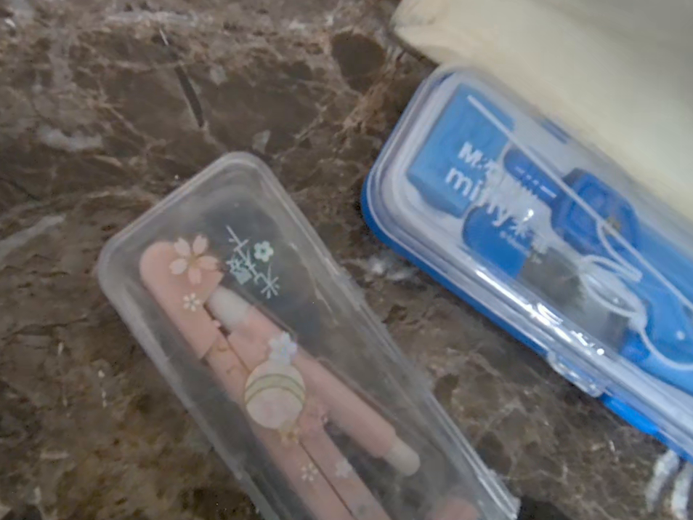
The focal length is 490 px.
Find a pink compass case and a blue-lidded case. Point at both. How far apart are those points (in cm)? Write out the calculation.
Pink compass case: at (180, 290), depth: about 10.4 cm
Blue-lidded case: at (655, 321), depth: about 12.6 cm
Gap across the image: about 11.9 cm
Depth gap = 12.6 - 10.4 = 2.2 cm
Distance = sqrt(gap across the image^2 + depth gap^2) = sqrt(11.9^2 + 2.2^2) = 12.1 cm
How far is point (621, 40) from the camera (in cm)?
11.6
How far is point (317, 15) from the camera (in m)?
0.139
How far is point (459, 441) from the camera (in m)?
0.125
